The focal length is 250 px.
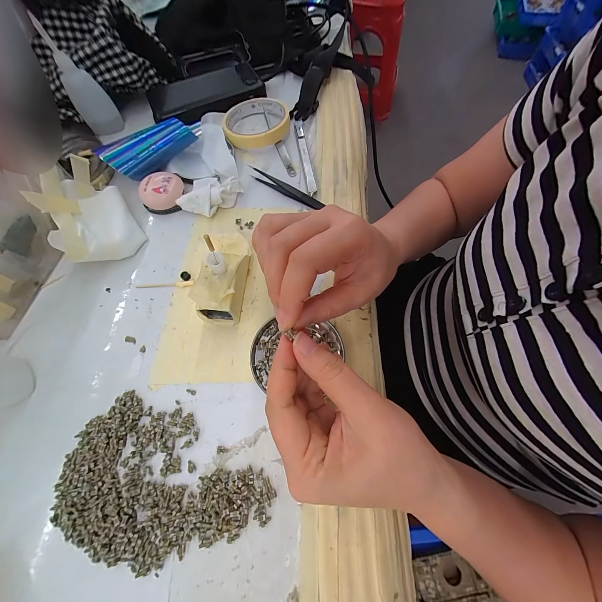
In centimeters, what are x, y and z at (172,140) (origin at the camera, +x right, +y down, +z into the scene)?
(-14.6, -18.2, 28.8)

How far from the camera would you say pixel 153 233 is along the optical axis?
0.287 metres

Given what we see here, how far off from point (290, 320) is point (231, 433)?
4.77 inches

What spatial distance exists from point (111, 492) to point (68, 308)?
173 millimetres

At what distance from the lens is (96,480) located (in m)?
0.189

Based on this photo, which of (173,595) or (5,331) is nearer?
(173,595)

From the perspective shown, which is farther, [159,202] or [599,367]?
[159,202]

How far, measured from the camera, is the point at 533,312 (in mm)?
185

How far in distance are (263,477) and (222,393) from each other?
71 mm

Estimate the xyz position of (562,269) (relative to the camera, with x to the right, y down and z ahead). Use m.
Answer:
(0.171, -0.021, 0.166)

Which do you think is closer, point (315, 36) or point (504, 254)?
point (504, 254)

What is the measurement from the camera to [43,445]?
0.206 meters

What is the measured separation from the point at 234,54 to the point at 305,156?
25.1 centimetres

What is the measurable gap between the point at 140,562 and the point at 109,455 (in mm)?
73

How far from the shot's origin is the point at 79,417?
211mm

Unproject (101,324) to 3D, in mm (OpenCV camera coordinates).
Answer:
(-193, 23, 244)

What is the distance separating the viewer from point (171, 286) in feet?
0.840

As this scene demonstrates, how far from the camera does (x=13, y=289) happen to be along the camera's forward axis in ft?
0.784

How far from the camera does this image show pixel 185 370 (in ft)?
0.735

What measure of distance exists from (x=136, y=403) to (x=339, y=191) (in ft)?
0.967

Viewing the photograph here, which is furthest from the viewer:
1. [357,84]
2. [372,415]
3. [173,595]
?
[357,84]

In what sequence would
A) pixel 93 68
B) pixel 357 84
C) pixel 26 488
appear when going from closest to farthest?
pixel 26 488 → pixel 93 68 → pixel 357 84

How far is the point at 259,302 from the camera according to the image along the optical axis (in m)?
0.249
